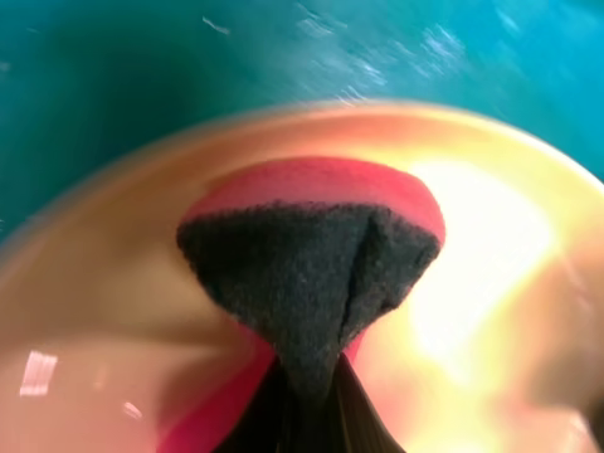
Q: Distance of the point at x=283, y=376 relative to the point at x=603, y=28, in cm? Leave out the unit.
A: 11
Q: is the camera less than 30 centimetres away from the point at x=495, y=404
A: yes
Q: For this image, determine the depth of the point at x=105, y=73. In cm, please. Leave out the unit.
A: 9
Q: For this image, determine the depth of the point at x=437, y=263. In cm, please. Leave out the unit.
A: 11
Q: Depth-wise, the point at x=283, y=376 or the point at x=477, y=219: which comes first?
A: point at x=283, y=376
